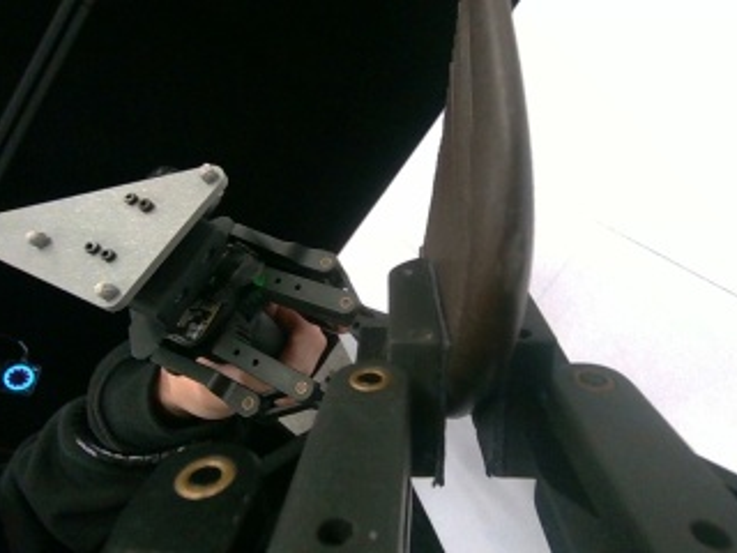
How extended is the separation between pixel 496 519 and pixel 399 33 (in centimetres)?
94.8

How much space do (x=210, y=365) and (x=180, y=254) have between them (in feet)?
0.159

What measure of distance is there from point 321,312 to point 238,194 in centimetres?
90.4

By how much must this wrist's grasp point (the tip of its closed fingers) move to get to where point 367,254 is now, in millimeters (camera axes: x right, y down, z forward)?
(-17, -28, 378)

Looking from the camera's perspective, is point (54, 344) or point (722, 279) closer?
point (722, 279)

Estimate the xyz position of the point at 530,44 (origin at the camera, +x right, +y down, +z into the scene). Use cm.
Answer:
(14.1, -20.0, 42.2)

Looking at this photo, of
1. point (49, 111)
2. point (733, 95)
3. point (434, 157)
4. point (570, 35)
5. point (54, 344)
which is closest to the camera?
point (733, 95)

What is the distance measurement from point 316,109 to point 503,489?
0.893 m

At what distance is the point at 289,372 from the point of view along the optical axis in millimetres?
201

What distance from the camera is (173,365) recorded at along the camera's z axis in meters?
0.215

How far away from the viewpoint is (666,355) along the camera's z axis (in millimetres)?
227

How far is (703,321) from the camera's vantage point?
219 mm

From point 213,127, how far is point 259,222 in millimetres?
216

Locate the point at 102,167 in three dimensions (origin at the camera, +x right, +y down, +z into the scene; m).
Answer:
(-0.501, -0.207, 0.977)

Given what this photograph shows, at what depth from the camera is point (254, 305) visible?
229 mm

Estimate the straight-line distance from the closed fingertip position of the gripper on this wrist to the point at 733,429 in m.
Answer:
0.165

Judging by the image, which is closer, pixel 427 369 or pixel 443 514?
pixel 427 369

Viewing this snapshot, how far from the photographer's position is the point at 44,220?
0.573 ft

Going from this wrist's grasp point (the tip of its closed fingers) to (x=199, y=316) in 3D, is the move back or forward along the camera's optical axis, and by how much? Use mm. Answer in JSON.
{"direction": "forward", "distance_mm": 107}

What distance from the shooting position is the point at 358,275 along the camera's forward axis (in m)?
0.487

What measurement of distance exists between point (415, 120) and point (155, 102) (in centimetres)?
51.1

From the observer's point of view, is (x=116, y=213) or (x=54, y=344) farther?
(x=54, y=344)

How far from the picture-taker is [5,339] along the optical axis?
1112 millimetres

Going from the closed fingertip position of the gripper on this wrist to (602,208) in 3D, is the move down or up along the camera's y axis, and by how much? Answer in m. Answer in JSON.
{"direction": "up", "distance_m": 0.047}

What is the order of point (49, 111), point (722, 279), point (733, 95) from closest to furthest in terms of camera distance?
point (722, 279) → point (733, 95) → point (49, 111)

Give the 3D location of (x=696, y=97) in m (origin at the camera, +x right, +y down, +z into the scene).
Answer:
(0.186, -0.101, 0.270)

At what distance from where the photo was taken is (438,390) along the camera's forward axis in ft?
0.252
